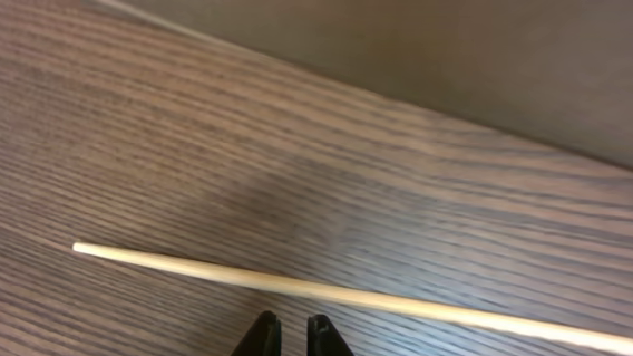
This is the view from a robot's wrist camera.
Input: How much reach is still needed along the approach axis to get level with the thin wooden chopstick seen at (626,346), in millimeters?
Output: Approx. 35 millimeters.
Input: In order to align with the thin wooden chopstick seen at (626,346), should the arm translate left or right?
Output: Right.
